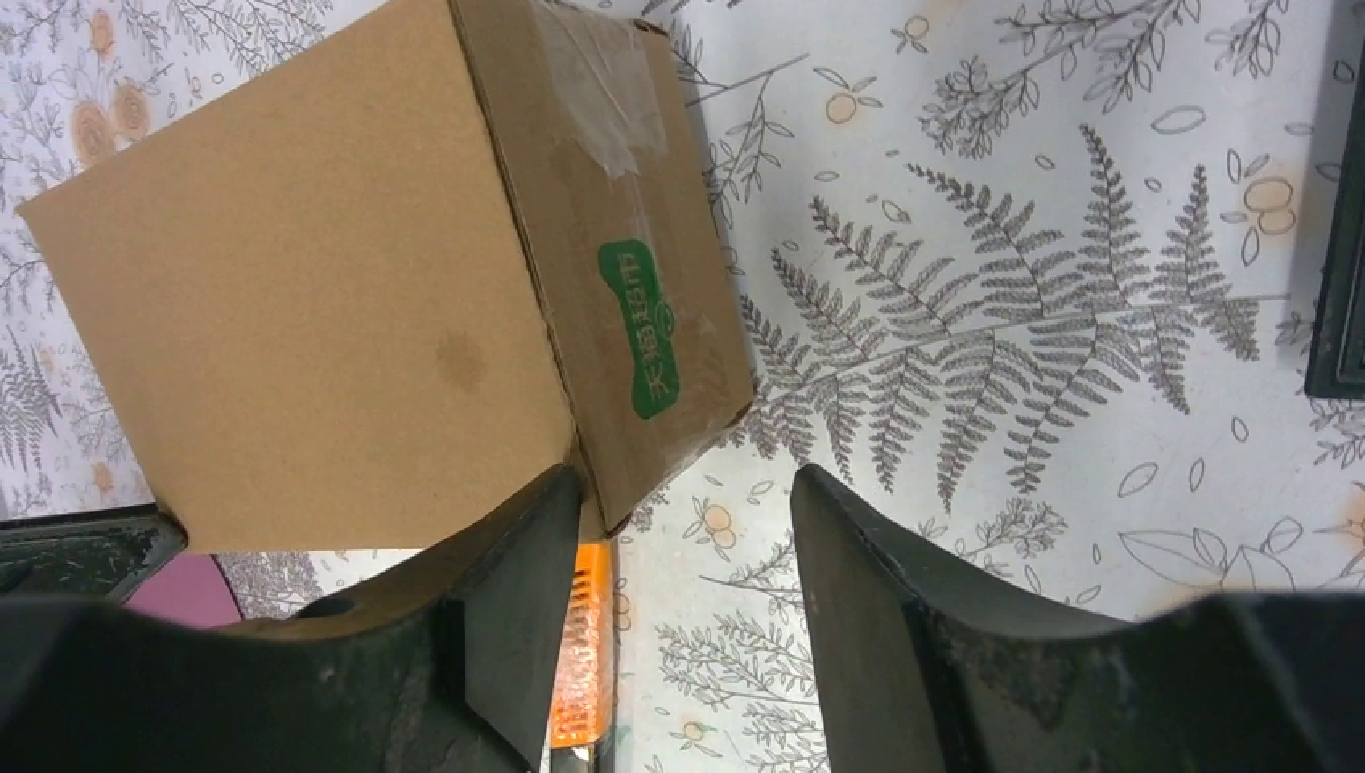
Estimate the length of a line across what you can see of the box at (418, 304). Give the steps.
True size ≈ 19.6 cm
Edges: (131, 441), (697, 173)
Size in the image = √((697 − 131)² + (441 − 173)²) = 626 px
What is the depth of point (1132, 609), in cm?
19.6
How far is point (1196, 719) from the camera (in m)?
0.035
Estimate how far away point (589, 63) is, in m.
0.167
